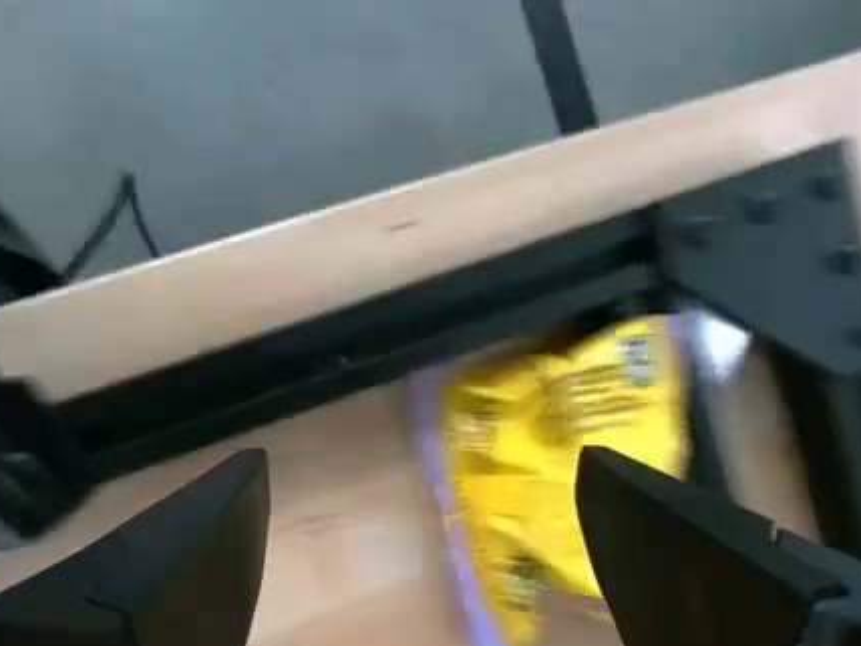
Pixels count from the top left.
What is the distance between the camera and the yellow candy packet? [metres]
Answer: 0.159
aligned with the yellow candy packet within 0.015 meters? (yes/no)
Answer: No
